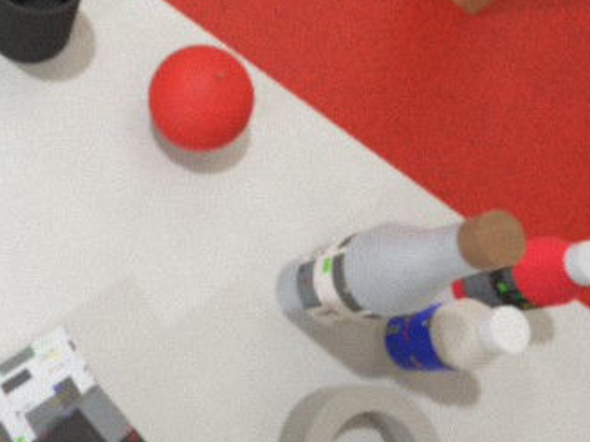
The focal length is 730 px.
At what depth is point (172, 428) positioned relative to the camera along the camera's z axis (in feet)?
1.768

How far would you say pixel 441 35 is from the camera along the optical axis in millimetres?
1766

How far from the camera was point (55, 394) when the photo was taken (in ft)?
1.578

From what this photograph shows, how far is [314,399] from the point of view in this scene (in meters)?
0.565

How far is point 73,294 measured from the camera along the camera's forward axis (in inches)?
20.77

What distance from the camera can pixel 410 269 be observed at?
449mm

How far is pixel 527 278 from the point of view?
584 mm
